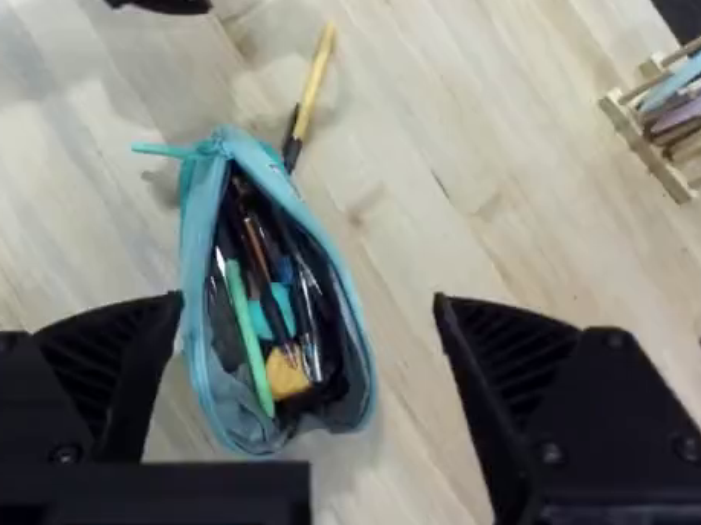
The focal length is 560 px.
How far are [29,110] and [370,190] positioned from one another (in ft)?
0.889

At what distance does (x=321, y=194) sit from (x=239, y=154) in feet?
0.386

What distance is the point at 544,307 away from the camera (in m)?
0.500

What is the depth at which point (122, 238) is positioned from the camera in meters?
0.405

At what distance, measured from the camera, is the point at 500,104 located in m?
0.519

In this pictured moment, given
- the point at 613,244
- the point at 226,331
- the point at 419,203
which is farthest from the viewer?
the point at 613,244

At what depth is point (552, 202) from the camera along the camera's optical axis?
519mm

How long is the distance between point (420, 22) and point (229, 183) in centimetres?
24.4

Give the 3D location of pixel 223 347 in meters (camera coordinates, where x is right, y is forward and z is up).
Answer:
(-0.090, 0.391, -0.060)

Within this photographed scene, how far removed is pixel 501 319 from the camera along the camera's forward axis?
0.166 metres

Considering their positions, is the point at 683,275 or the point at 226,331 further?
the point at 683,275

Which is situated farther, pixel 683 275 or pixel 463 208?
pixel 683 275

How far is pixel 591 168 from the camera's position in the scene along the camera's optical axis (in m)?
0.538

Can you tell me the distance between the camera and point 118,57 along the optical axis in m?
0.424

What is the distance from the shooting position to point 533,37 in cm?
54.3

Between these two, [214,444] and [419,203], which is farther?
[419,203]

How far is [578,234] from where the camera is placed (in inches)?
20.55

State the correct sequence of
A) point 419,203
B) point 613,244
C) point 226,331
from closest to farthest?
point 226,331, point 419,203, point 613,244

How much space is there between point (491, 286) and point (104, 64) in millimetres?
363

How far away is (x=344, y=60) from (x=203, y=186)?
19.6 centimetres

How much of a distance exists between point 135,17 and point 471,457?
0.445 metres

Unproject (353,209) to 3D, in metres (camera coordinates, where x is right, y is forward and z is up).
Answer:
(0.002, 0.462, 0.044)

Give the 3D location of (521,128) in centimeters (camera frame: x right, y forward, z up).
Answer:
(15.4, 52.2, 12.2)
